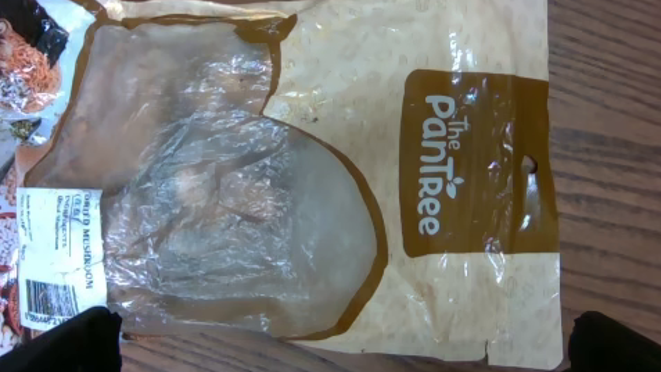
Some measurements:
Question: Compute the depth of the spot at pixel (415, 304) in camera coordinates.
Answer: 170 millimetres

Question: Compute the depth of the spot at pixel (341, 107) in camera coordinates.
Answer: 155 millimetres

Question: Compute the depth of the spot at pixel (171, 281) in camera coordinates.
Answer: 157 millimetres

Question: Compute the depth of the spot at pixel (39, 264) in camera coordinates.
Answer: 160 millimetres

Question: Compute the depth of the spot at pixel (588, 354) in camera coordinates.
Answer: 87 millimetres

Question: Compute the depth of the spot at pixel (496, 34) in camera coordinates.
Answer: 166 millimetres

